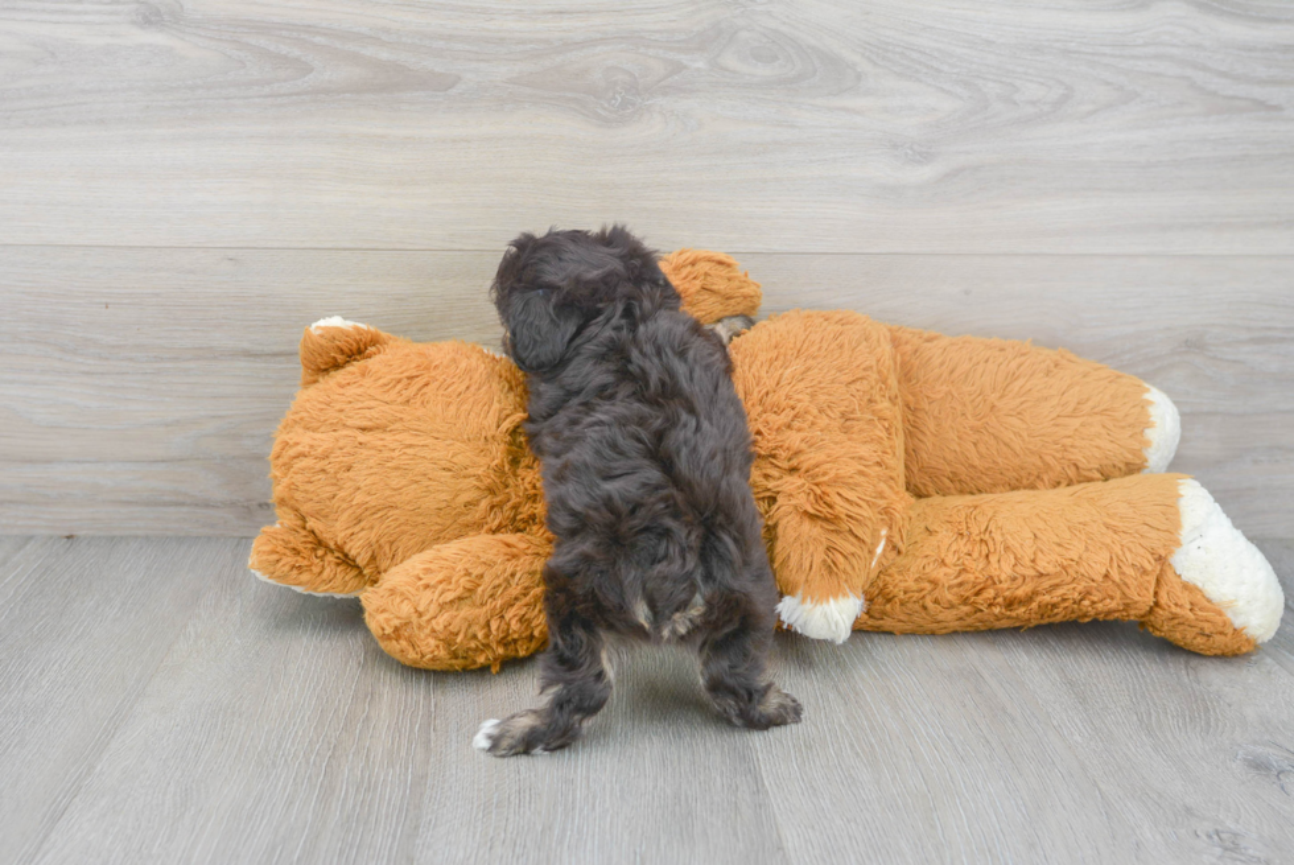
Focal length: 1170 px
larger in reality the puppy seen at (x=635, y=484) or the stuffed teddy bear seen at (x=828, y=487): The stuffed teddy bear
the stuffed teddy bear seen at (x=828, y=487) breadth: 8.4 inches
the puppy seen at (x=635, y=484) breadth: 4.7 inches
